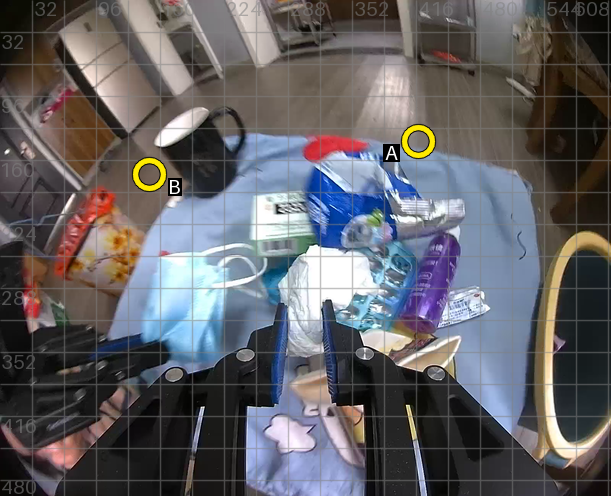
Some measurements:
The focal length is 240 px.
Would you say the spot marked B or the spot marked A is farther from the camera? The spot marked B.
